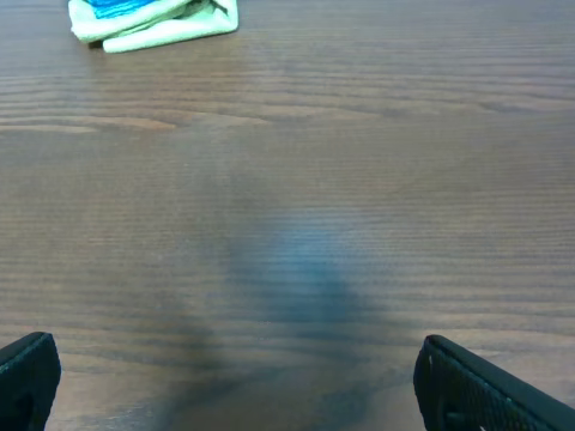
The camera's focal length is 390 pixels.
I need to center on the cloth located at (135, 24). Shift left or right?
The cloth located at (135, 24)? left.
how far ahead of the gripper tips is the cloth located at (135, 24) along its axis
31.9cm forward.
